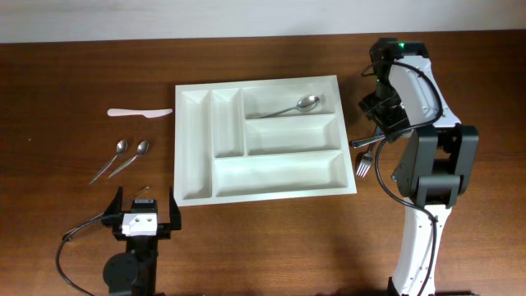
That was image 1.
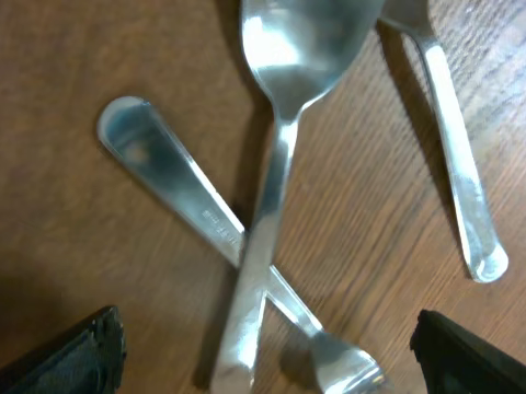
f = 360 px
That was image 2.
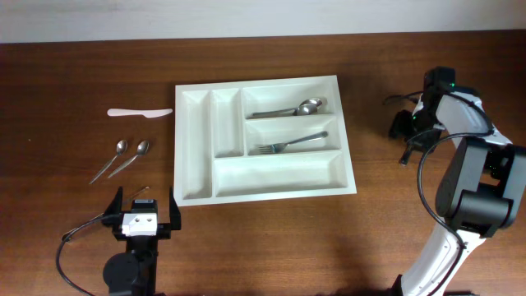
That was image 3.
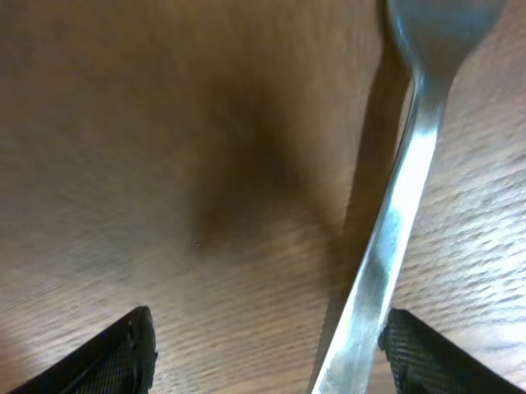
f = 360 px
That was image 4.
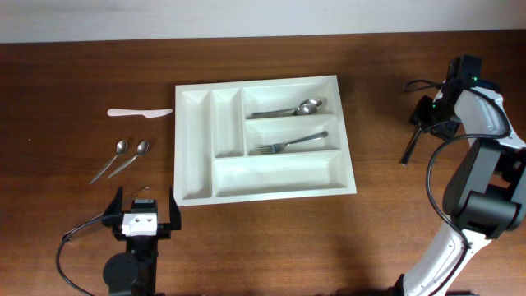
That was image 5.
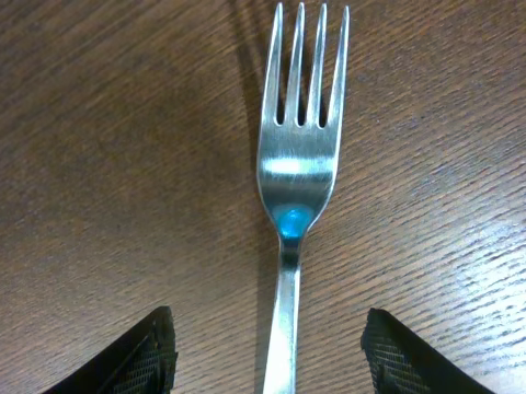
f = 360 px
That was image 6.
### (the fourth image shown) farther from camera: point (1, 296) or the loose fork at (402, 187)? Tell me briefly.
Point (1, 296), by depth.

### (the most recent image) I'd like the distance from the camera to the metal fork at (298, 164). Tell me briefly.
Its depth is about 11.5 centimeters.

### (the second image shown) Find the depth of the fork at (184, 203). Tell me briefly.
Somewhere near 12.8 centimeters.

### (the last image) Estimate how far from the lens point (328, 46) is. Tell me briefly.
11.0 centimeters from the camera.

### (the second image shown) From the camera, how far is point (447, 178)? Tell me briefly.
14.6 centimeters.

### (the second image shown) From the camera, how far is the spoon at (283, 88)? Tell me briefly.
Looks like 11.7 centimeters.

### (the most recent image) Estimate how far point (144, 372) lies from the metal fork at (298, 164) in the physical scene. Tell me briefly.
~7.2 centimeters

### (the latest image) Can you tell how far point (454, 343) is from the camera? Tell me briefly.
About 12.9 centimeters from the camera.

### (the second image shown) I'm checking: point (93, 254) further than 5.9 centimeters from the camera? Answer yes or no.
yes

